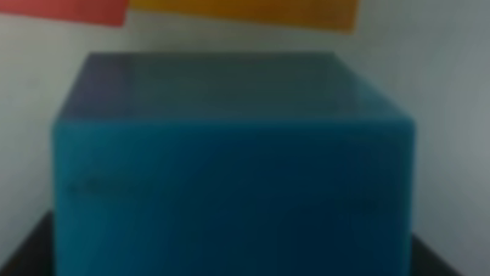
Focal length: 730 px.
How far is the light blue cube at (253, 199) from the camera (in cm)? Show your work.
Actual span ≈ 4.3 cm
Opposite edges: (54, 199), (411, 199)
Span in the image = 411 - 54 = 357 px
Depth = focal length × actual span / span in the image = 730 × 4.3 / 357 = 8.8 cm
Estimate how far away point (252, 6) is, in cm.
12.7
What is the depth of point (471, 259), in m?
0.182
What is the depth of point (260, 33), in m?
0.168
